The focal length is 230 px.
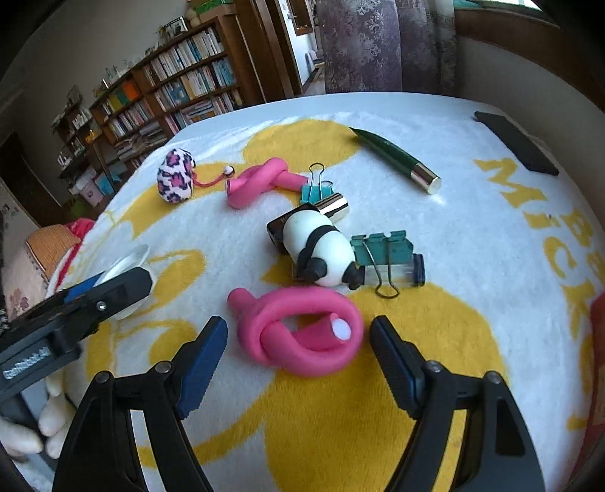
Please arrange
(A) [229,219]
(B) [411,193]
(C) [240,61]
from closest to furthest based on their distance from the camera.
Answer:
(B) [411,193]
(A) [229,219]
(C) [240,61]

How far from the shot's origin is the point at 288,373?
0.376ft

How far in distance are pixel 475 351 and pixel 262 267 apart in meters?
0.148

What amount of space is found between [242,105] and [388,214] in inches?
62.26

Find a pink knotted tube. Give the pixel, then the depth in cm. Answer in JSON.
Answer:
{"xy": [272, 325], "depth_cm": 11.0}

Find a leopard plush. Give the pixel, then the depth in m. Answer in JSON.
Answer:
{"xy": [175, 179], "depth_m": 0.213}

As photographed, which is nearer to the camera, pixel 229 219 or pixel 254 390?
pixel 254 390

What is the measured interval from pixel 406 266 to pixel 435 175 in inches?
3.67

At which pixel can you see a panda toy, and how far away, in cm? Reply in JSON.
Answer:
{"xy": [321, 249], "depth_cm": 11.4}

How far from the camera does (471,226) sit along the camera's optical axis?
139 mm

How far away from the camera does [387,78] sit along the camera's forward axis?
0.466m

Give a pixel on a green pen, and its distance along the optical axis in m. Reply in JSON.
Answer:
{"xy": [393, 161], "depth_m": 0.191}

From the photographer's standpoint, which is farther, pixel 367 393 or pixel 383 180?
pixel 383 180

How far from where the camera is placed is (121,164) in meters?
1.801

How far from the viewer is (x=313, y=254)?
11.5 cm

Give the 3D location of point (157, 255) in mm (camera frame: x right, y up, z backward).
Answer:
(-137, 3, -198)

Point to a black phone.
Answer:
[516, 142]

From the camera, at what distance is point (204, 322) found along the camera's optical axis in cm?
14.4

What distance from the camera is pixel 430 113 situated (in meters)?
0.264

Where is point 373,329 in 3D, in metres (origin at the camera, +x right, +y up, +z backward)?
(0.038, -0.036, -0.110)

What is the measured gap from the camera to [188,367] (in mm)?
73

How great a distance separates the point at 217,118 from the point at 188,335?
500mm
